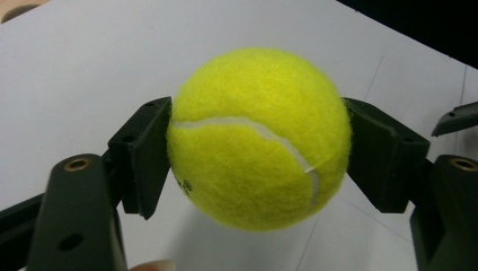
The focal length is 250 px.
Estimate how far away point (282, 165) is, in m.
0.076
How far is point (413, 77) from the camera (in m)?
0.272
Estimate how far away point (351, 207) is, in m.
0.183
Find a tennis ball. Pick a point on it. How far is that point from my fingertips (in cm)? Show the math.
Where the fingertips would meet: at (249, 125), depth ≈ 10.8 cm
Tennis ball: at (257, 136), depth ≈ 7.5 cm
Ahead = object depth − fingertip depth = 7.5 − 10.8 = -3.3 cm
Right of the fingertips ≈ 0.1 cm
Down from the fingertips ≈ 0.5 cm
Distance = √(ahead² + right² + down²) = √((-3.3)² + 0.1² + 0.5²) = 3.3 cm
